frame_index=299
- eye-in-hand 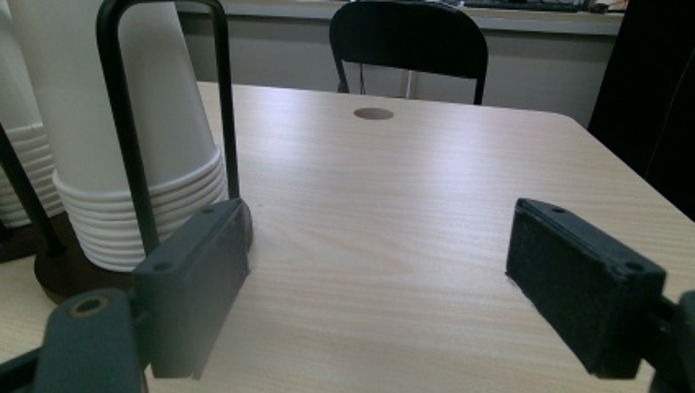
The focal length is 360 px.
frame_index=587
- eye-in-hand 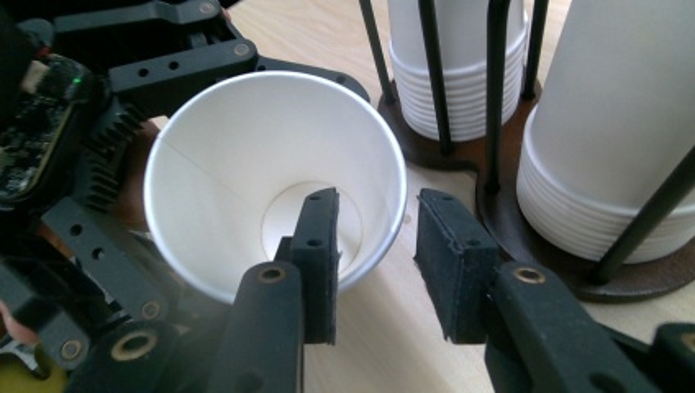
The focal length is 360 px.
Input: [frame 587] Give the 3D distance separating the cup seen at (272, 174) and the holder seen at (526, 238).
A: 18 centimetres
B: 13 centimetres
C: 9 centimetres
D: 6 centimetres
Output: B
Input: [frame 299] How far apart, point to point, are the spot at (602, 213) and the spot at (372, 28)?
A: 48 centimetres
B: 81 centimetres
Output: B
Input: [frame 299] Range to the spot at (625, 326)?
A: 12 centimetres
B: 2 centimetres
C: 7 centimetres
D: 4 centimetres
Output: C
